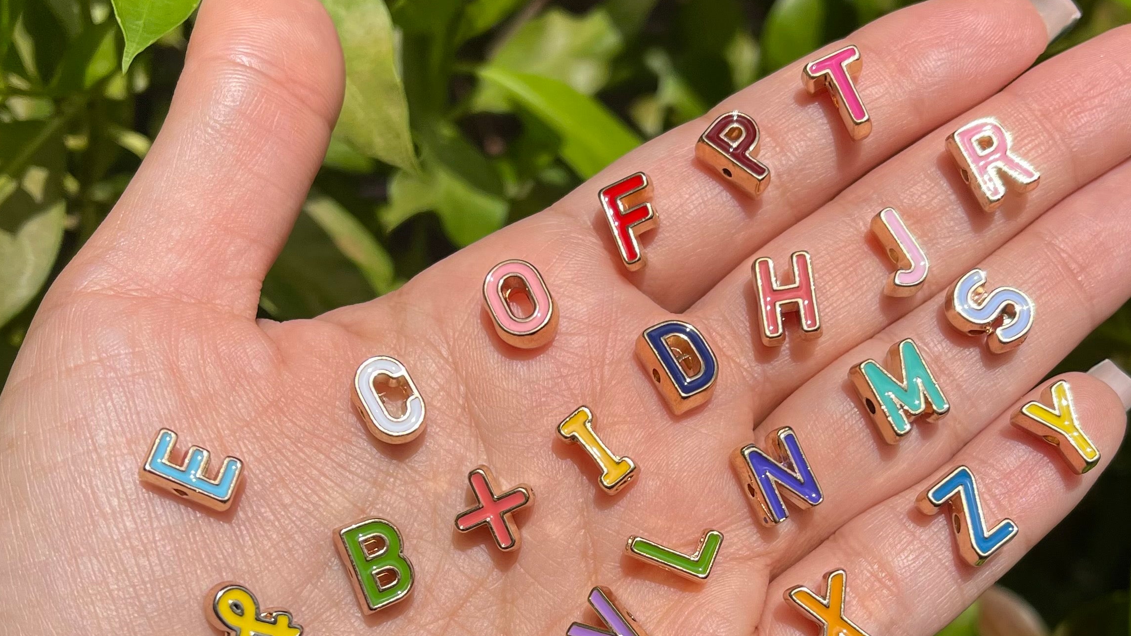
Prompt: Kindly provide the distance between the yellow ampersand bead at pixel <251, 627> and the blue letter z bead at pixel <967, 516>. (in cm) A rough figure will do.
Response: Around 8 centimetres, point to point.

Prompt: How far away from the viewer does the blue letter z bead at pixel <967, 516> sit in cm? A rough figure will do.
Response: It's about 20 centimetres away.

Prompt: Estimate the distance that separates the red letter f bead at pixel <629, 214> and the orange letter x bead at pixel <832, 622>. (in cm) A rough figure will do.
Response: Best guess: 5 centimetres.

